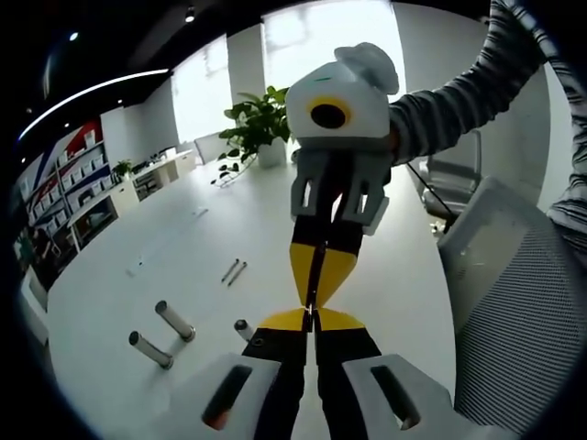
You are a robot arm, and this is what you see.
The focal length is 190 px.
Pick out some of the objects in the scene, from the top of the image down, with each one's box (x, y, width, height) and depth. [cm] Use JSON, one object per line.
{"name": "green potted plant", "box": [218, 86, 73, 93], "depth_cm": 69.4}
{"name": "metal cylinder", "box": [155, 301, 40, 41], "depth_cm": 18.3}
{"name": "metal cylinder", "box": [234, 319, 20, 24], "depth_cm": 14.7}

